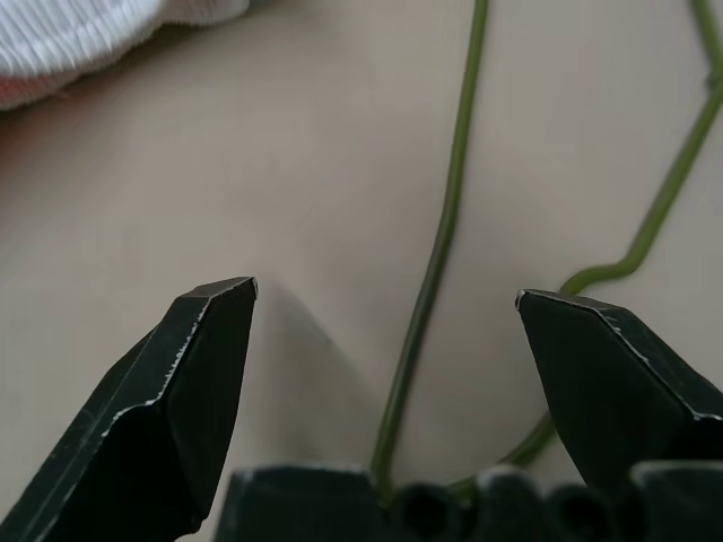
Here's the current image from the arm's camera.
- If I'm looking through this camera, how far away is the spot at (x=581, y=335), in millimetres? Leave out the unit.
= 77
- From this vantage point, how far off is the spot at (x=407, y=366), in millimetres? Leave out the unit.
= 115
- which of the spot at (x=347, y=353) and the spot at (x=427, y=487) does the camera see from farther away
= spot at (x=347, y=353)
